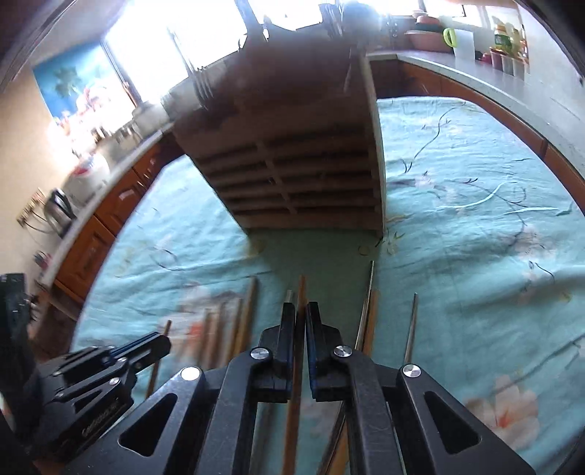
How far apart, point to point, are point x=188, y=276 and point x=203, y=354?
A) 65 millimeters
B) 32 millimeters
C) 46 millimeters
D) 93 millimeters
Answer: D)
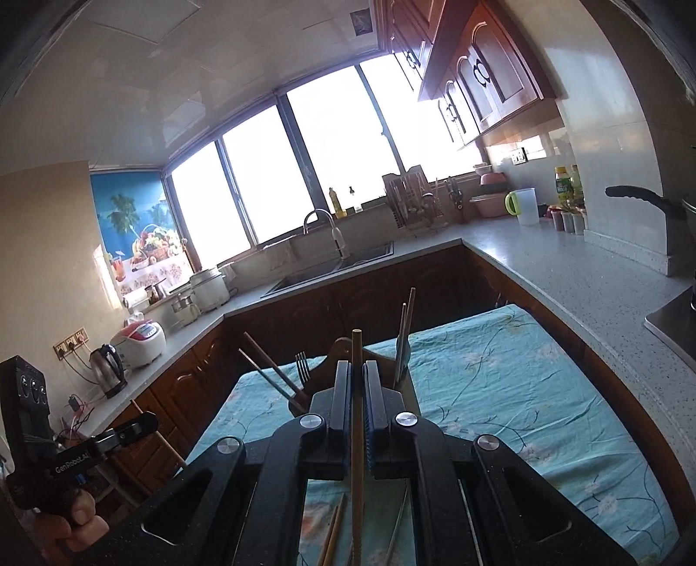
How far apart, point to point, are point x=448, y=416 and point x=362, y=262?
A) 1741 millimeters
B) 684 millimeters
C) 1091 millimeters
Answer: C)
